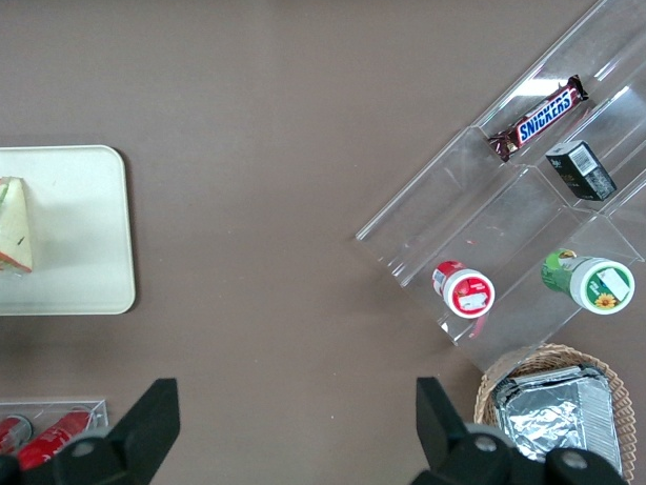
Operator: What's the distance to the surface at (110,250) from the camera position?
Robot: It's roughly 637 millimeters from the lens.
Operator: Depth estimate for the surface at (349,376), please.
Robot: It's about 653 millimeters away.
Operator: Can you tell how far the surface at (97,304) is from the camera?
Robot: The surface at (97,304) sits about 650 millimeters away.
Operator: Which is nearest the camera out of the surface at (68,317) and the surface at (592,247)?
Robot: The nearer one is the surface at (592,247).
